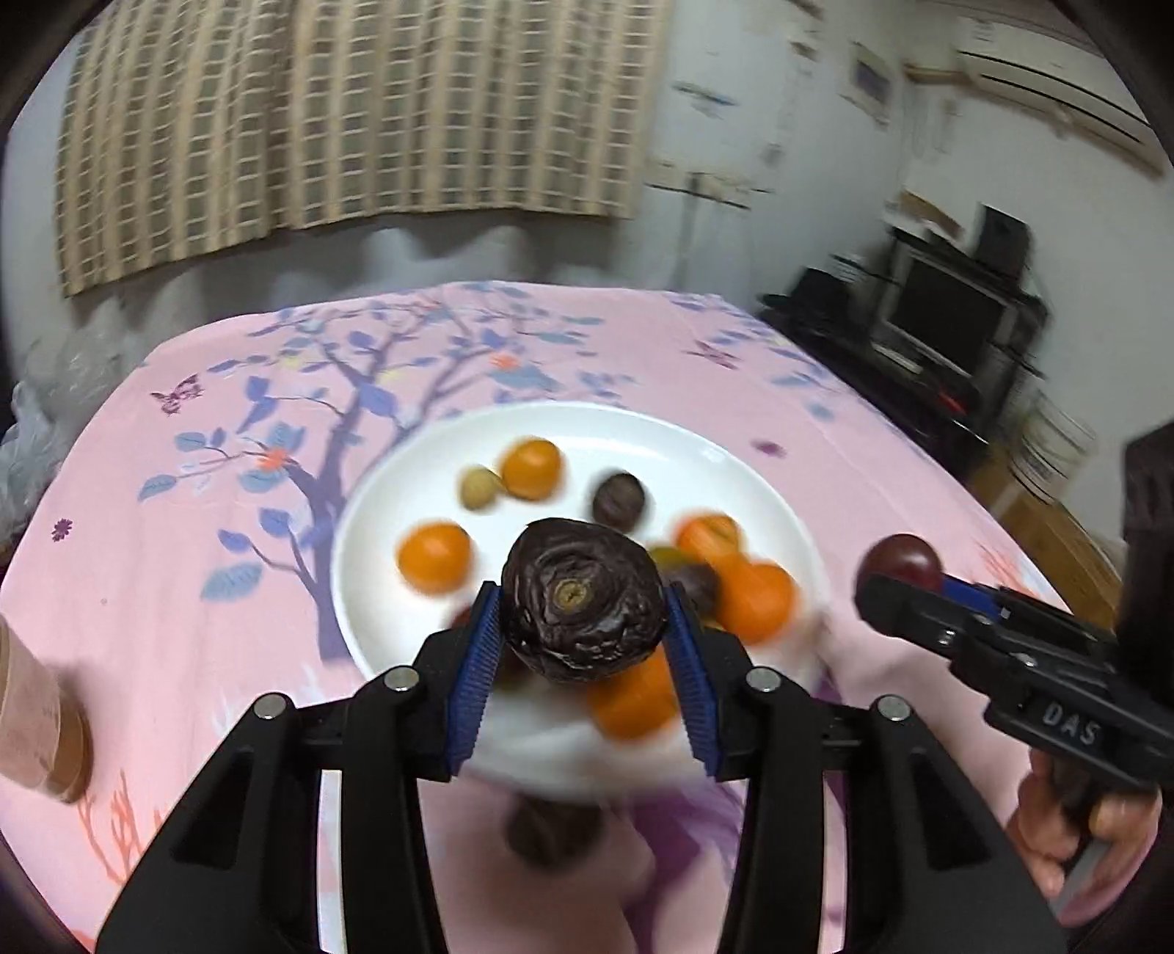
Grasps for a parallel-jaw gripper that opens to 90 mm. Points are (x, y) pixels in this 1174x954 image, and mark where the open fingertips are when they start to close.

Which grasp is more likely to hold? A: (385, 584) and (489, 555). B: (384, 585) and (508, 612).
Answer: A

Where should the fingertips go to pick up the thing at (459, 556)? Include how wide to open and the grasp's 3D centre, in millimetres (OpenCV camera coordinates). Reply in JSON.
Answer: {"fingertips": [[389, 605], [484, 543]], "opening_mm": 63, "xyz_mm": [-73, 46, 220]}

